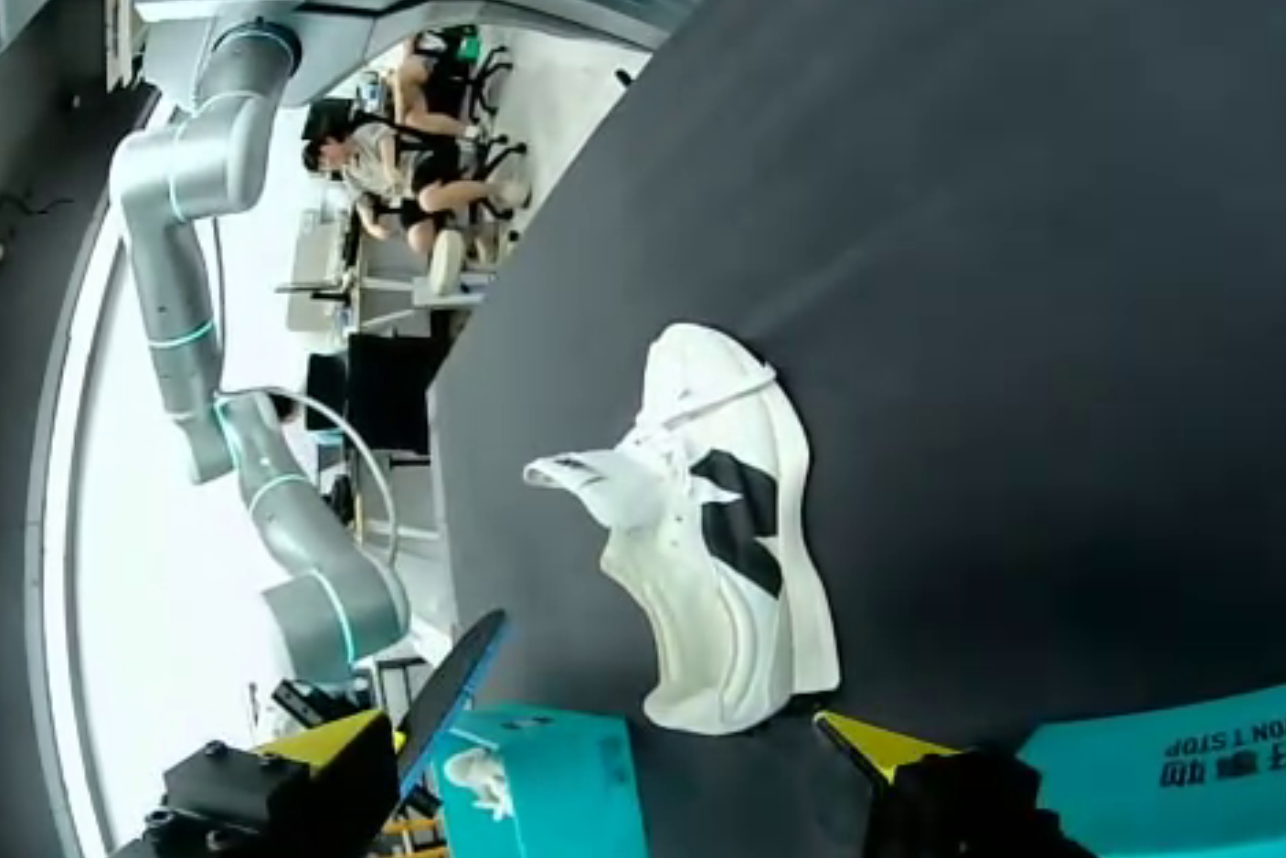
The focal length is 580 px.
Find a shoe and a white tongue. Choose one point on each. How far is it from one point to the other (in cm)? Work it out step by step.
Shoe: pixel (697, 497), depth ≈ 35.0 cm
White tongue: pixel (612, 483), depth ≈ 32.2 cm
Gap in the image plane ≈ 5.3 cm
Depth gap = 35.0 - 32.2 = 2.8 cm
Total distance = sqrt(gap in the image plane^2 + depth gap^2) = sqrt(5.3^2 + 2.8^2) = 6.0 cm
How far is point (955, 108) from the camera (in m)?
0.237
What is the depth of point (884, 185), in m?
0.294
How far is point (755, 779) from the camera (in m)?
0.414
